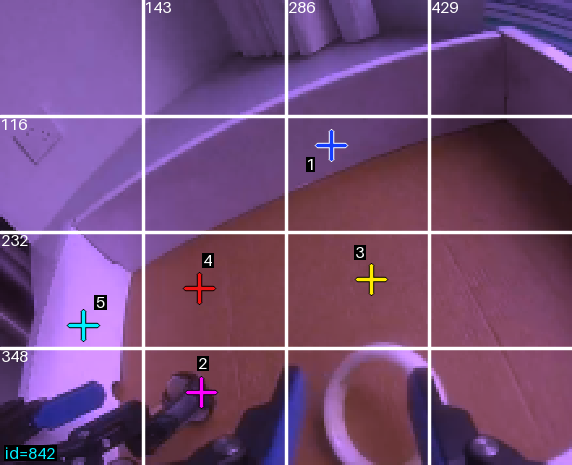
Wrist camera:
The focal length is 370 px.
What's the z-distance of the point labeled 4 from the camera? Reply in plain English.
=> Depth: 13.0 inches.
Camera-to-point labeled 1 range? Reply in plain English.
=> Its depth is about 12.9 inches.
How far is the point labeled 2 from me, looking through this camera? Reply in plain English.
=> 9.1 inches, roughly.
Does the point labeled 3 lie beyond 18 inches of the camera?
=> No.
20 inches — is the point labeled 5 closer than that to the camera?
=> Yes.
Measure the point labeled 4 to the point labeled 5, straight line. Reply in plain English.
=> About 4.8 inches, straight-line.
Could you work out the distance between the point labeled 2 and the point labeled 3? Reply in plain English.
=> Looks like 5.8 inches.
